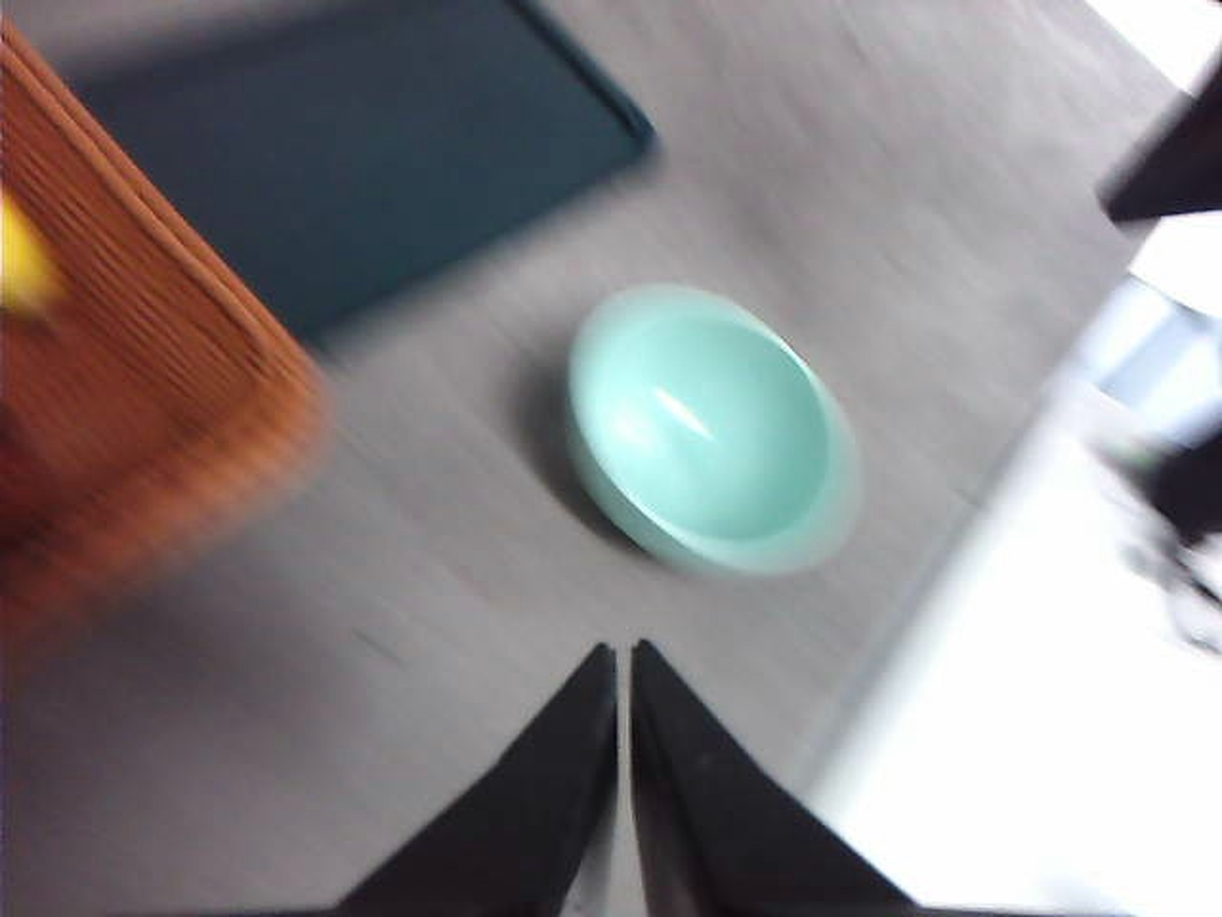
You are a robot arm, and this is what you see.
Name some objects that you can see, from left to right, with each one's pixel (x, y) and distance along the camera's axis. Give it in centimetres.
- yellow object: [29, 279], 30.1 cm
- brown basket: [159, 400], 31.8 cm
- dark green tray: [340, 159], 41.2 cm
- mint green bowl: [694, 426], 41.7 cm

